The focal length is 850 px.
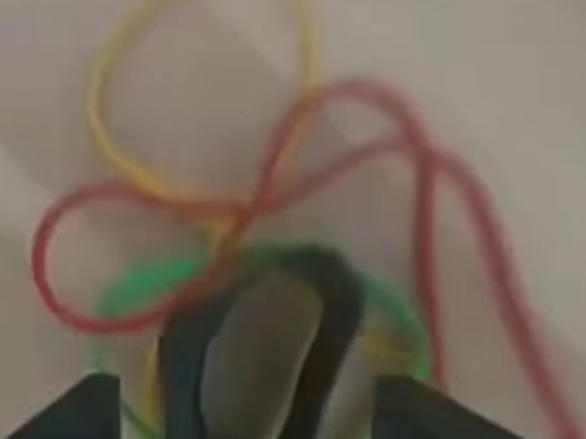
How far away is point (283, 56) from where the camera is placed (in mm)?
157

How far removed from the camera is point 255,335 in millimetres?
159

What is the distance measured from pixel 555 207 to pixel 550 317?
0.067 feet

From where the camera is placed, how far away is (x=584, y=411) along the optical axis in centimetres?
16.9

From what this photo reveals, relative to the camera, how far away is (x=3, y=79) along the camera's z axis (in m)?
0.150

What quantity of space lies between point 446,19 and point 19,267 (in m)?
0.090

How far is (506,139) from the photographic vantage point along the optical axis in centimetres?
16.4

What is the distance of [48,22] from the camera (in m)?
0.151

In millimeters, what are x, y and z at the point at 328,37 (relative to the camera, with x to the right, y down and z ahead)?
(6, -33, 158)

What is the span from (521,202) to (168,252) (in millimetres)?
65

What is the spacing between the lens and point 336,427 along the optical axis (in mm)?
162

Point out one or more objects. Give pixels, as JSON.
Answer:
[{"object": "dark band", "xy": [247, 408]}]

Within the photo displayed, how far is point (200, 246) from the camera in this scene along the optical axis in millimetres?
157

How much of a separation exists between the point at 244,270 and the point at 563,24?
7.3 centimetres

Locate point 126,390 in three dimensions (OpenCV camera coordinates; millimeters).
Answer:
(-31, 32, 156)
